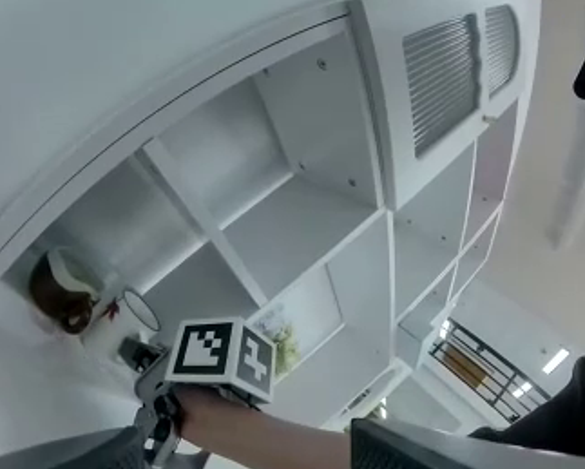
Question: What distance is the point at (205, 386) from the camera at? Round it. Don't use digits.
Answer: nine inches

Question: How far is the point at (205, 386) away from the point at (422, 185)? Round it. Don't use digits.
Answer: eighteen inches

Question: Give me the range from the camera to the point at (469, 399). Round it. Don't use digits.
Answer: one hundred thirty-nine inches

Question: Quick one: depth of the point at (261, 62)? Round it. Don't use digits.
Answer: ten inches

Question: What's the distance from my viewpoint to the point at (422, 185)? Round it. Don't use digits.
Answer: nineteen inches

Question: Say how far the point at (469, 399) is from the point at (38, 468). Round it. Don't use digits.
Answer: two hundred four inches

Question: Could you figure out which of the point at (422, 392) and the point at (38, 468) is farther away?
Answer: the point at (422, 392)

